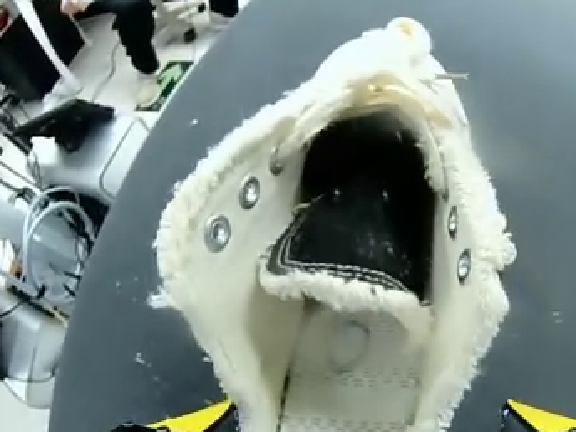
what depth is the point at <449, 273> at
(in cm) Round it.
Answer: 10 centimetres
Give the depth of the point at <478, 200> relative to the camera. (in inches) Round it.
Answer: 3 inches
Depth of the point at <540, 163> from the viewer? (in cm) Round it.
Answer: 19 centimetres
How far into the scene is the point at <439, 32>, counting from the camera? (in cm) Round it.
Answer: 25 centimetres
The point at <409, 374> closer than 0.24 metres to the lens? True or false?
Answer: true
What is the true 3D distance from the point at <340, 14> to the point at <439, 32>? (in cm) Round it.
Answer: 8 centimetres
